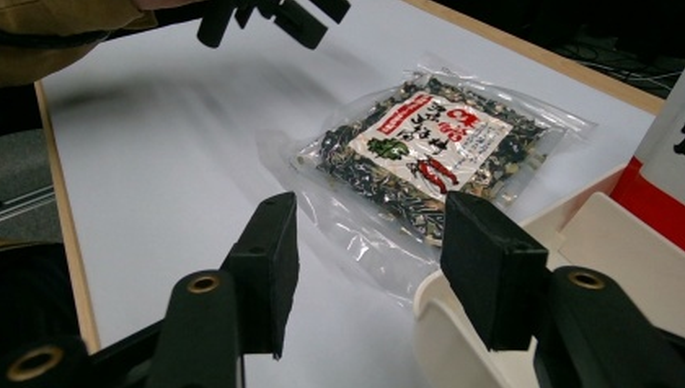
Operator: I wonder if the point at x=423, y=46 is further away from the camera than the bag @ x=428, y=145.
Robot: yes
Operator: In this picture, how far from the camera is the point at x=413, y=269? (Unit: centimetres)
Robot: around 24.7 centimetres
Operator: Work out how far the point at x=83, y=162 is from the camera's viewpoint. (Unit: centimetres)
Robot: around 33.1 centimetres
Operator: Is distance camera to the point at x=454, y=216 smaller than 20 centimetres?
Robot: yes
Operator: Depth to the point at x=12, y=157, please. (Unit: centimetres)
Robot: around 133.0 centimetres
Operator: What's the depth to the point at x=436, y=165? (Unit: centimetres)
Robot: around 29.1 centimetres
